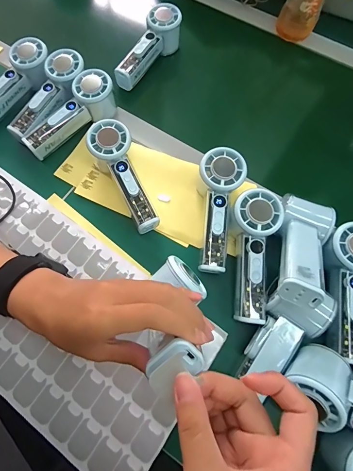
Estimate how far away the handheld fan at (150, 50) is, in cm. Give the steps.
Edges: (177, 6), (126, 91)
Real span: about 16.8 cm
Span in the image = sqrt((177 - 126)^2 + (91 - 6)^2) = 99 px
Focal length: about 300 px
Distance = focal length * real span / span in the image = 300 * 16.8 / 99 = 50.9 cm
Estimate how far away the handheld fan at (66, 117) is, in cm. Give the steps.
Edges: (35, 156), (111, 79)
Real span: about 16.3 cm
Span in the image = sqrt((111 - 35)^2 + (156 - 79)^2) = 108 px
Distance = focal length * real span / span in the image = 300 * 16.3 / 108 = 45.3 cm
